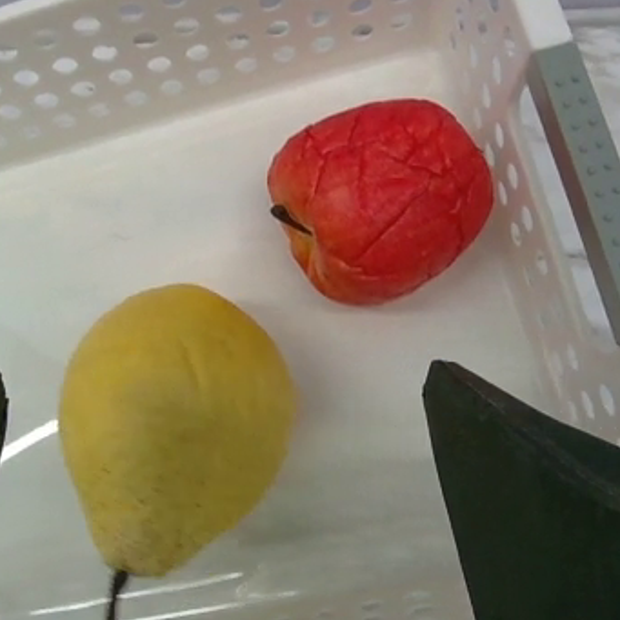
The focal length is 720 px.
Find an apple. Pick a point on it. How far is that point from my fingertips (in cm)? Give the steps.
Where the fingertips would meet: at (213, 380), depth ≈ 14.9 cm
Apple: at (382, 200), depth ≈ 21.0 cm
Ahead = object depth − fingertip depth = 21.0 − 14.9 = 6.1 cm
Right of the fingertips ≈ 4.7 cm
Down from the fingertips ≈ -4.5 cm
Total distance = √(ahead² + right² + down²) = √(6.1² + 4.7² + (-4.5)²) = 8.9 cm
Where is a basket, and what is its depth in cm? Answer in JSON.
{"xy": [513, 10], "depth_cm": 19.3}
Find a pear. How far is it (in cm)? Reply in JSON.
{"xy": [173, 419], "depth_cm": 20.6}
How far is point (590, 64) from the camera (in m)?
0.269
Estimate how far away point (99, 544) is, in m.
0.204
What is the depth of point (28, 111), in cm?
26.8
